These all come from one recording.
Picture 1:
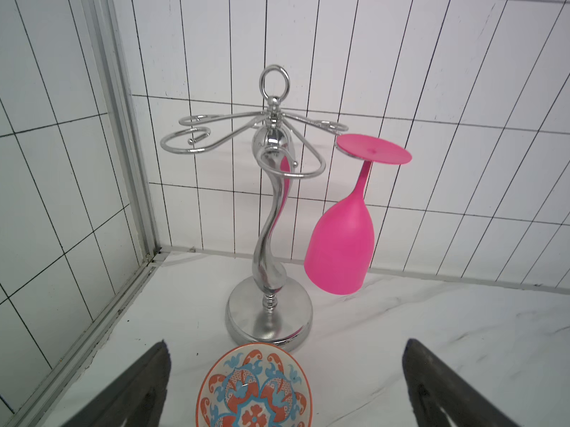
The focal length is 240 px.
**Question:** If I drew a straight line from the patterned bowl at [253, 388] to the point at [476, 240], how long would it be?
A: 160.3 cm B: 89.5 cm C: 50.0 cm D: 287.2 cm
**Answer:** C

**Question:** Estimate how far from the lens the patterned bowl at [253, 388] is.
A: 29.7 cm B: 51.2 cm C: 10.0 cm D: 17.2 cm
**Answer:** A

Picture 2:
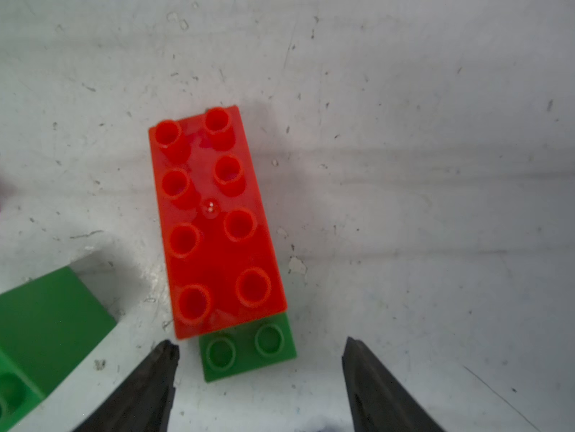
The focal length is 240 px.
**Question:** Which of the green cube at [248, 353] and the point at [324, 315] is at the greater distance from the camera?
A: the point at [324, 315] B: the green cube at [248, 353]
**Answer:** A

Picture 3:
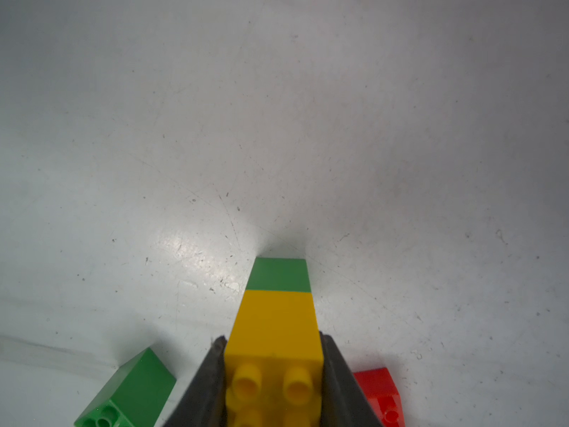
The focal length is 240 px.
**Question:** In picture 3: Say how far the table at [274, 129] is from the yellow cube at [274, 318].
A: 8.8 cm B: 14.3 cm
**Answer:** A

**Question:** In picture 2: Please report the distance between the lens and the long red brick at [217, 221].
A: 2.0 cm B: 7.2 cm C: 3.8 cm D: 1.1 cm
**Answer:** B

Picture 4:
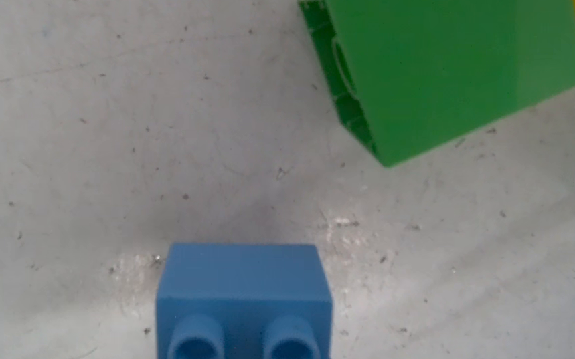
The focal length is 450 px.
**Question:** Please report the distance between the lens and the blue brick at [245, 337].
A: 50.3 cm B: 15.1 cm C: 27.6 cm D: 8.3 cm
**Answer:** D

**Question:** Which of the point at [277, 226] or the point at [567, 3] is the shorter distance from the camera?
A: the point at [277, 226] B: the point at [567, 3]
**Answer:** B

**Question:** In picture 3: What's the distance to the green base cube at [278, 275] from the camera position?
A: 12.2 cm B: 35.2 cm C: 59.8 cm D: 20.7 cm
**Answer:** A

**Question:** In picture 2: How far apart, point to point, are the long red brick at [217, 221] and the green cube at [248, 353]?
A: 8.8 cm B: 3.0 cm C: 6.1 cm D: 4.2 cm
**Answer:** D

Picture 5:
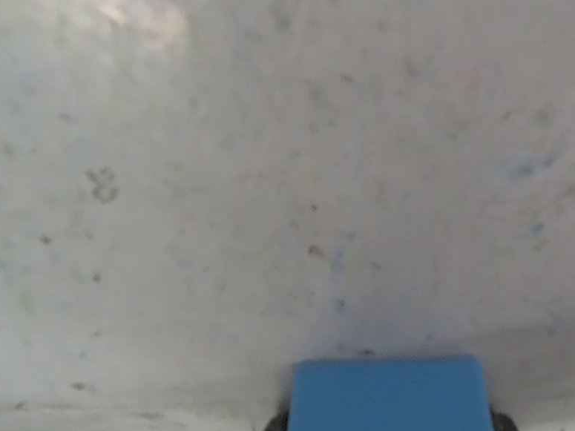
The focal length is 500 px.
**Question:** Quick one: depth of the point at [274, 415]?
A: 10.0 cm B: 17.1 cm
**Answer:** A

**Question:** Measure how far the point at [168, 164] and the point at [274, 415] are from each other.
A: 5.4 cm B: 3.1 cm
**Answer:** A

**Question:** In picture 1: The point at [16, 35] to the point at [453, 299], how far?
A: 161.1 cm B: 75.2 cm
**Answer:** B

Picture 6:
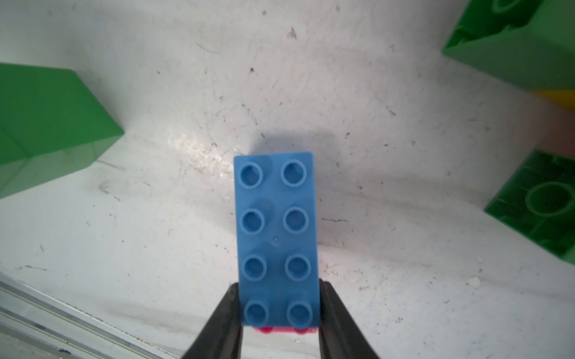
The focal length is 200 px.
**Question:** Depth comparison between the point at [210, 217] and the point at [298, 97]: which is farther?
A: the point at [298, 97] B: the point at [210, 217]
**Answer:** B

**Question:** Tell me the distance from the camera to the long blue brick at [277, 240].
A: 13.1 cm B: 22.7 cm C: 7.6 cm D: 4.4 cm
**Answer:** C

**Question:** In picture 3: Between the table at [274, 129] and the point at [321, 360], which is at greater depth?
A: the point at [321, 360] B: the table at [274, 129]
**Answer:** B

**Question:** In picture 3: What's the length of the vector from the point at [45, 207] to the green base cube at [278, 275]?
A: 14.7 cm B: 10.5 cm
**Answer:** A

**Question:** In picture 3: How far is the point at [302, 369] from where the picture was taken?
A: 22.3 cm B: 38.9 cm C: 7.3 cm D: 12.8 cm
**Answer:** C

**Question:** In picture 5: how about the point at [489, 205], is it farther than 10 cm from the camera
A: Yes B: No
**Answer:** B

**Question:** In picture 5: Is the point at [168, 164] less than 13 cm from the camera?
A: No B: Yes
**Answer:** B

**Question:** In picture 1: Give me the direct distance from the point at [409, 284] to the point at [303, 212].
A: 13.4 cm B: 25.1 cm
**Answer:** B

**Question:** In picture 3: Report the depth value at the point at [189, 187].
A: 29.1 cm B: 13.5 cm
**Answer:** B

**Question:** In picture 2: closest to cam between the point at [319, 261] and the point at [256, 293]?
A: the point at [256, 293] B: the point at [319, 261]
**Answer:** A

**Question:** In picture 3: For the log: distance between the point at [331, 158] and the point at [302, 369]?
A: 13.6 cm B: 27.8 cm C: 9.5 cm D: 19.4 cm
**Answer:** C

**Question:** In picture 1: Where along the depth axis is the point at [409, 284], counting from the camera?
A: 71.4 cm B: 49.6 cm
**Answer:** B

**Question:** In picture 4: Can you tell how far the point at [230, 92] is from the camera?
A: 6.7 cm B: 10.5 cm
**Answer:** B

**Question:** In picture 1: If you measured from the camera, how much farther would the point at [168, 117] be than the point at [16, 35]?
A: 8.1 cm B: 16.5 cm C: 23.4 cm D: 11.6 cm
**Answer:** B

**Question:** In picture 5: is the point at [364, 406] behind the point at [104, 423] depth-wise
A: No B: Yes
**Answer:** A

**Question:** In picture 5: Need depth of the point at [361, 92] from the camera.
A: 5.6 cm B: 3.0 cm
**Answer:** A

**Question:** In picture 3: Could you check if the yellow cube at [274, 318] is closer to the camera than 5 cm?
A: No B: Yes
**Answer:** A

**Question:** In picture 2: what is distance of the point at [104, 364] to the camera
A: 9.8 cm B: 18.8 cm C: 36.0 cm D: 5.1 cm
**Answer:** A

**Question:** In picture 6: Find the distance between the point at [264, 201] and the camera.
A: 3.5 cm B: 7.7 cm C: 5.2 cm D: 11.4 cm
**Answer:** B

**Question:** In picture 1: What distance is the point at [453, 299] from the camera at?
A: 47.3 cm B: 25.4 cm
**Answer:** A

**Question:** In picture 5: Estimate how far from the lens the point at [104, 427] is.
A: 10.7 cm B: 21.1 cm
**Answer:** A

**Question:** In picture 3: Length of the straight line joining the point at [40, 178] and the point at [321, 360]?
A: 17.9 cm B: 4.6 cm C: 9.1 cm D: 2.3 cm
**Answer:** A

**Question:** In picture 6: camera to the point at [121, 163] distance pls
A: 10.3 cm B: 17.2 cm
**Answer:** A

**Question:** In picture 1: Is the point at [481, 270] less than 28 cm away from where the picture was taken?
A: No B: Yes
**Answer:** A

